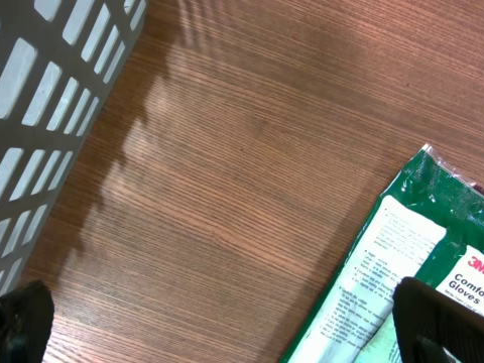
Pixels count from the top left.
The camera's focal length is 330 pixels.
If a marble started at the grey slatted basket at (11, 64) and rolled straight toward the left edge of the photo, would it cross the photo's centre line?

No.

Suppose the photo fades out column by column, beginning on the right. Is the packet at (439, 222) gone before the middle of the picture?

Yes.

